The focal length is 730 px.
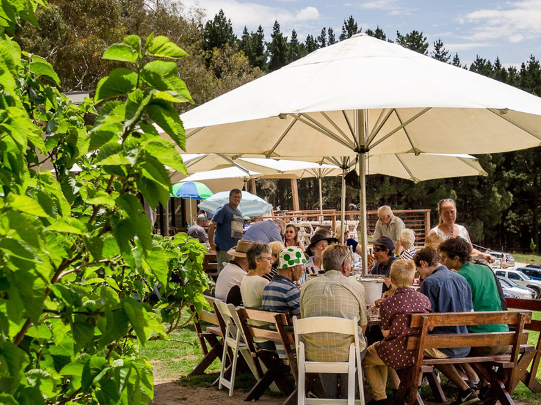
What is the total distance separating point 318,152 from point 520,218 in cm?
5752

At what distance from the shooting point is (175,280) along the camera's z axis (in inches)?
183

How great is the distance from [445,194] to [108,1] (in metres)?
32.6

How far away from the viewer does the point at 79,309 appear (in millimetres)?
1655

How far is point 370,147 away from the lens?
8.03 m

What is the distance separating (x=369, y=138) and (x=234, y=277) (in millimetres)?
2129

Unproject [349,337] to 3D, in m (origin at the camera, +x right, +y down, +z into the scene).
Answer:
(0.65, 1.11, 5.96)

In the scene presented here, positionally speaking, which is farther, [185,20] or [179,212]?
[185,20]

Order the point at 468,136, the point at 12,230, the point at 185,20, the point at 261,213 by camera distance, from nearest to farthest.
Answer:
the point at 12,230 → the point at 468,136 → the point at 261,213 → the point at 185,20

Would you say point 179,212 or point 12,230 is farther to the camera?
point 179,212

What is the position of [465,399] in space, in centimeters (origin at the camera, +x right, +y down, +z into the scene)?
(172, 175, 641)

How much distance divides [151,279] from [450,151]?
6.65m

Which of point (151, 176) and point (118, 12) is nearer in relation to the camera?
point (151, 176)

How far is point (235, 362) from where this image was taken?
6950mm

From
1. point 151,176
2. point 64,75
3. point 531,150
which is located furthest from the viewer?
point 531,150

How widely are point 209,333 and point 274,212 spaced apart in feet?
68.9

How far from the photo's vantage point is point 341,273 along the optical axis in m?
6.31

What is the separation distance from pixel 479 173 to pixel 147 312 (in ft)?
33.6

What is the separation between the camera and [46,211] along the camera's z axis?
163 centimetres

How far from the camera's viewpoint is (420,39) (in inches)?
2711

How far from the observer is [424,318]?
227 inches

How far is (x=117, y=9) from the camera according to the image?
3369 centimetres

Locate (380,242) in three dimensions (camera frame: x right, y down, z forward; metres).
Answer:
(1.27, 0.47, 8.43)
